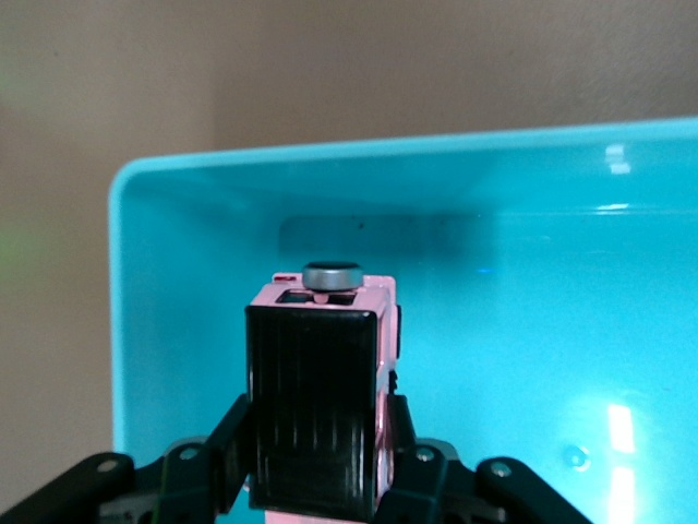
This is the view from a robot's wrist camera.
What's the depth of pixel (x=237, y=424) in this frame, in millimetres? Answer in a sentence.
The camera sees pixel (x=237, y=424) at a depth of 131 millimetres.

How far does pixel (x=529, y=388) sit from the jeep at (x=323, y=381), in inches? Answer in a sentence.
The estimated distance from pixel (x=529, y=388) to the jeep at (x=323, y=381) is 5.0 inches.

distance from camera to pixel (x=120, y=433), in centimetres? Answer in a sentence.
The z-distance from the camera to pixel (x=120, y=433) is 14.0 centimetres.

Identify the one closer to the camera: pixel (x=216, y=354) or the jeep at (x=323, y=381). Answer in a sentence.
Of pixel (x=216, y=354) and the jeep at (x=323, y=381), the lower depth value goes to the jeep at (x=323, y=381).

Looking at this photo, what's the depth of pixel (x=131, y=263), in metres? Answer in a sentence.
Pixel (x=131, y=263) appears at a camera distance of 0.144 metres.

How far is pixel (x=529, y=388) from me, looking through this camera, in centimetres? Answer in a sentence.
From where the picture was taken, pixel (x=529, y=388) is about 20.8 centimetres away.

